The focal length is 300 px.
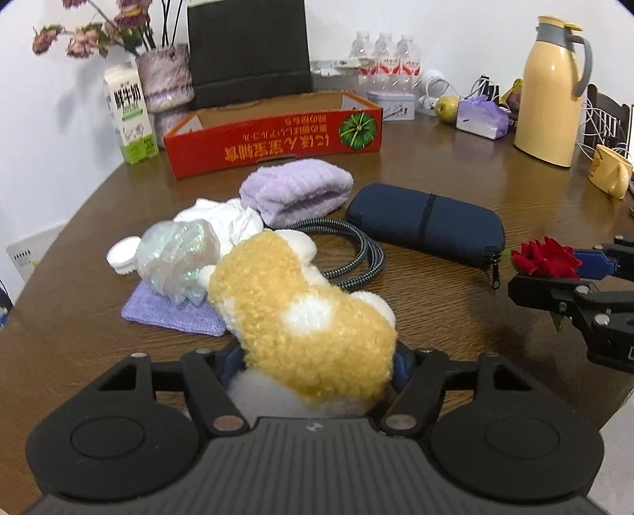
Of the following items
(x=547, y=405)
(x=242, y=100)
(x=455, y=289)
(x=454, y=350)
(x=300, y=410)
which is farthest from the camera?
(x=242, y=100)

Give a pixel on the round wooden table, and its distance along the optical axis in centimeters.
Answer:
(456, 166), 38.5 centimeters

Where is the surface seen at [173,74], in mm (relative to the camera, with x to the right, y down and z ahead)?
(-299, -402, 478)

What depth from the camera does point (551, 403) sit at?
52 millimetres

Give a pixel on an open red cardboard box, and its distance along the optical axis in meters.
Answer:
[274,139], 0.396 meters

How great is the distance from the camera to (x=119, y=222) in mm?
330

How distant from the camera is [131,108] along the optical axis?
47.1 centimetres

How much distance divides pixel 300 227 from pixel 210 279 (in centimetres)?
12.5

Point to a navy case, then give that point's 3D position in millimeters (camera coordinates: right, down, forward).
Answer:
(424, 224), at (87, -32, 224)

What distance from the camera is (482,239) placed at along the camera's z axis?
208 millimetres

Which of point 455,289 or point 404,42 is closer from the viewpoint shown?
point 455,289

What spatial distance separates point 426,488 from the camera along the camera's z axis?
0.038 meters

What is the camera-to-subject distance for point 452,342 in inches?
6.62

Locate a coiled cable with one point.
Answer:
[361, 255]

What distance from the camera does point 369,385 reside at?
10.0 centimetres

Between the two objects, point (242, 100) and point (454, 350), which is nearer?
point (454, 350)

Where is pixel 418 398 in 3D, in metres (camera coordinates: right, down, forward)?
(0.028, 0.036, 0.070)

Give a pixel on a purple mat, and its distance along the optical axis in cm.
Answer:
(170, 313), 19.3 cm

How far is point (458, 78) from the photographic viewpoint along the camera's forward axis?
676 mm

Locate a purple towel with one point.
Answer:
[297, 190]

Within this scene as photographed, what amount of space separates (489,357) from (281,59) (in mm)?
642

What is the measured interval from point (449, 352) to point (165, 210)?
345 millimetres

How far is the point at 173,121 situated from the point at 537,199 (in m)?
0.701
